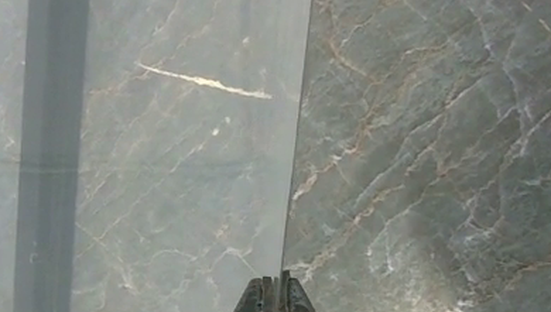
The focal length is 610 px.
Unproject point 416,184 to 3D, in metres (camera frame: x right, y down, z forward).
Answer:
(0.043, 0.009, 0.187)

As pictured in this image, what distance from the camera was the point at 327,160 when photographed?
0.672 feet

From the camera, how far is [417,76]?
0.620 ft

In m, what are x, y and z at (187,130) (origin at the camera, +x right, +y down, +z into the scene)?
(-0.034, -0.009, 0.238)

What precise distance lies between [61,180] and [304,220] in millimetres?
129

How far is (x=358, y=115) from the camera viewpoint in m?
0.199

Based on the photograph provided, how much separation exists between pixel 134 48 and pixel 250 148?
0.236 feet

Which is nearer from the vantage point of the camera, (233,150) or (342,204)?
(342,204)

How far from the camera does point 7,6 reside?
303 mm

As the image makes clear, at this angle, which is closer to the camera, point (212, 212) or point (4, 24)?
point (212, 212)

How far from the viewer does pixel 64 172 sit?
0.910ft

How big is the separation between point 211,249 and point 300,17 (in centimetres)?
9.0

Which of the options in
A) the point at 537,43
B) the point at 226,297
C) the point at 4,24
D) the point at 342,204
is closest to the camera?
the point at 537,43

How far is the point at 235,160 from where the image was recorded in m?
0.225

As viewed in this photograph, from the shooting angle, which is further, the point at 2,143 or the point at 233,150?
the point at 2,143

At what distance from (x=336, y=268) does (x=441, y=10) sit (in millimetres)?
87

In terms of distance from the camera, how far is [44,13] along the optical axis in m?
0.288

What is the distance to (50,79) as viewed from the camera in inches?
11.20

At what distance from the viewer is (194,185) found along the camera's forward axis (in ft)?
0.773

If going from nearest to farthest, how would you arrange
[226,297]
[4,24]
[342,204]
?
[342,204] < [226,297] < [4,24]

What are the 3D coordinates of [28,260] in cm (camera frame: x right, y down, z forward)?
(-11.9, 5.1, 29.1)

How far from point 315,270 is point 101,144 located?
115 millimetres

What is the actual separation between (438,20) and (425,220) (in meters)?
0.060
